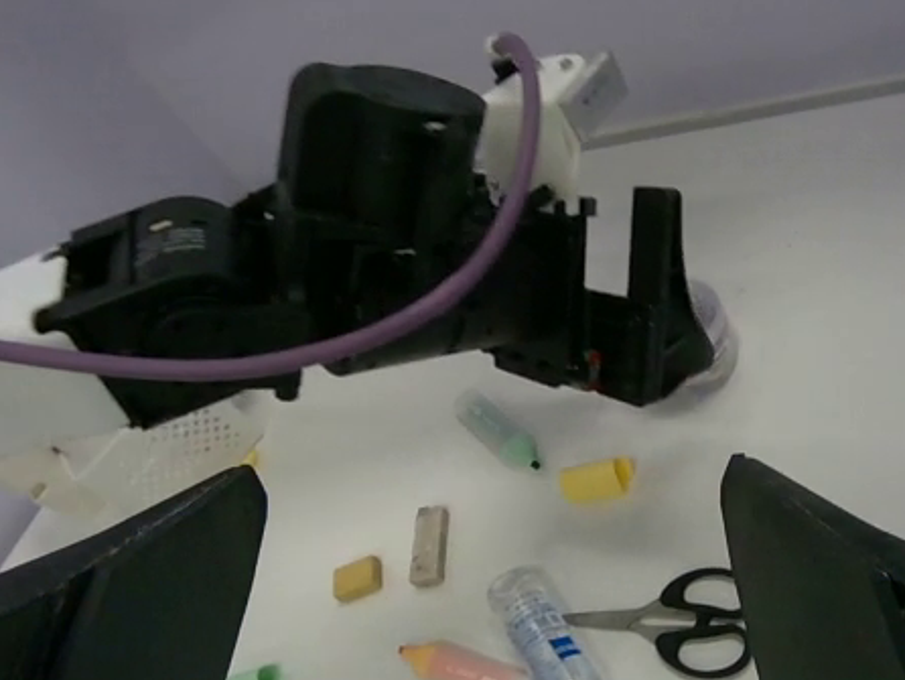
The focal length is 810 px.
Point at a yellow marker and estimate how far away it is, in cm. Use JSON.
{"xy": [603, 480], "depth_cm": 48.4}
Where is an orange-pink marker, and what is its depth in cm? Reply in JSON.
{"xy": [455, 672], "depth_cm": 45.9}
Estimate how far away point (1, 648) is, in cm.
7.4
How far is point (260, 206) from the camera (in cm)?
31.2
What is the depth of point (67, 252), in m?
0.300
